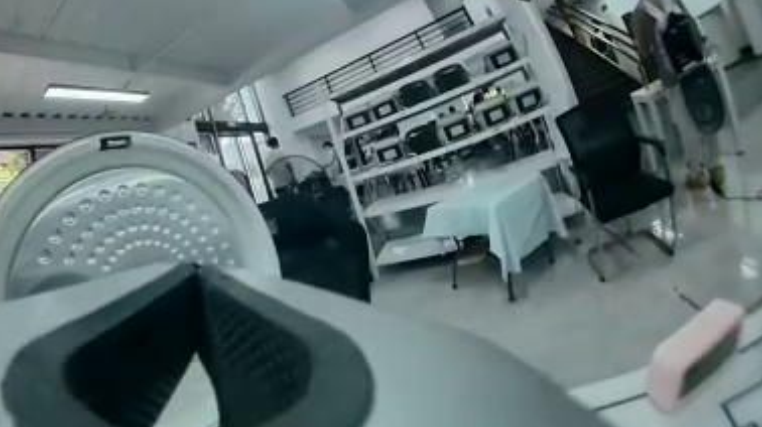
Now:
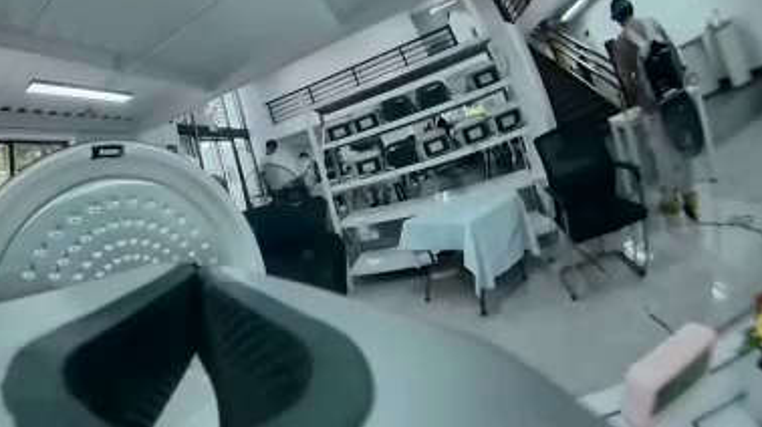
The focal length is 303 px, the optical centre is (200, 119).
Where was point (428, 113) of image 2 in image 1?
[447, 97]
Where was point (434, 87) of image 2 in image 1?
[452, 70]
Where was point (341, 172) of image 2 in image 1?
[363, 161]
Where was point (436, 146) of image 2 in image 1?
[457, 129]
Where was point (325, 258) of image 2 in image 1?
[348, 248]
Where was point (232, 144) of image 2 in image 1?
[252, 138]
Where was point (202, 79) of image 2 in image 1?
[218, 75]
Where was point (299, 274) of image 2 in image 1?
[314, 268]
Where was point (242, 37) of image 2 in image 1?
[255, 30]
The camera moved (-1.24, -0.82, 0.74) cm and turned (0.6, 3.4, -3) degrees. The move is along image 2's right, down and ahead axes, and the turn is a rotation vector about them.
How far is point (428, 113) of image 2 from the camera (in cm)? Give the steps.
Same point in image 1: (447, 97)
Lens distortion: too large to triangulate
Depth by eye ≈ 233.8 cm
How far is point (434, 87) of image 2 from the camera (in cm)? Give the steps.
Same point in image 1: (452, 70)
Lens distortion: too large to triangulate
Depth by eye ≈ 236.0 cm
